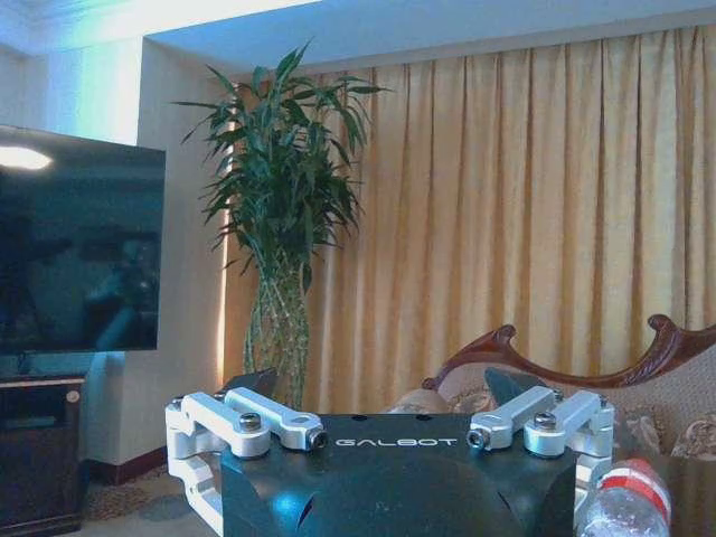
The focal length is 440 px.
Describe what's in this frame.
A black and silver robot gripper is in front of a living room with a tall leafy plant, closed yellow curtains, a TV on the left, a carved-wood sofa and a plastic bottle with a red cap at the lower right.
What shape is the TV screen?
Flat rectangle
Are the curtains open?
No, they're drawn closed.
How far away does pixel (39, 280) sit from the point where this was shot? Don't use digits.
One hundred eighty-two centimetres.
Is the TV at (78, 252) less than 240 centimetres away from where the picture was taken? (Y/N)
Y.
